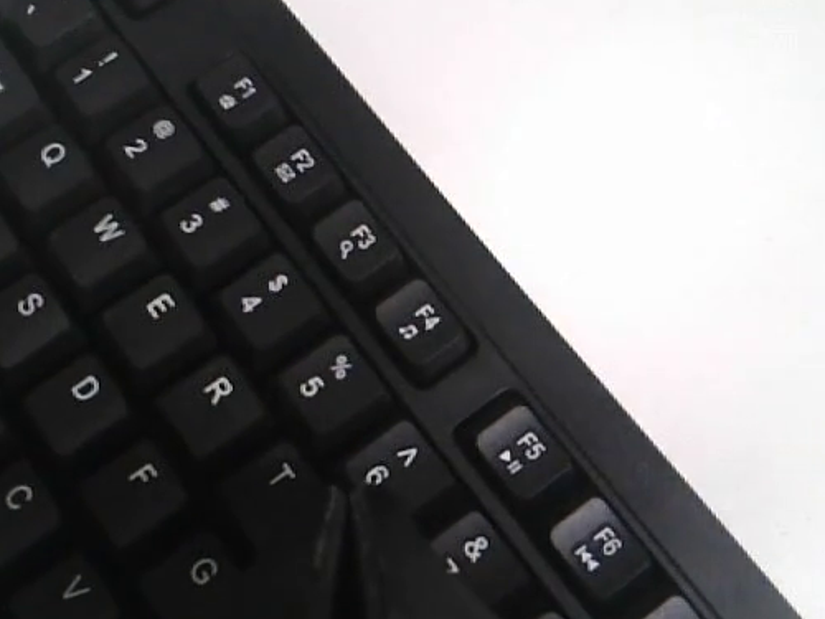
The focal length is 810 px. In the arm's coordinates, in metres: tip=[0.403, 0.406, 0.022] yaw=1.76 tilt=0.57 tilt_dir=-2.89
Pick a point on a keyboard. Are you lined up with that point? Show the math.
Keyboard: at (144, 292)
Spot straight below the gripper: (346, 581)
Error right in the image ~ -0.036 m
Error up in the image ~ 0.049 m
Image right, in the arm's axes = (cos(yaw), sin(yaw)) = (cos(1.76), sin(1.76)) = (-0.188, 0.982)
Image up, in the arm's axes = (-sin(yaw), cos(yaw)) = (-0.982, -0.188)
Move = error right * image right + error up * image up = -0.036 * (-0.188, 0.982) + 0.049 * (-0.982, -0.188) = (-0.041, -0.045) m
Target = tip + move = (0.403, 0.406) + (-0.041, -0.045) = (0.362, 0.361) m
Distance to move = sqrt((-0.041)**2 + (-0.045)**2) = 0.061 m
Lined up (within 0.02 m)? 0.061 >= 0.02, so no
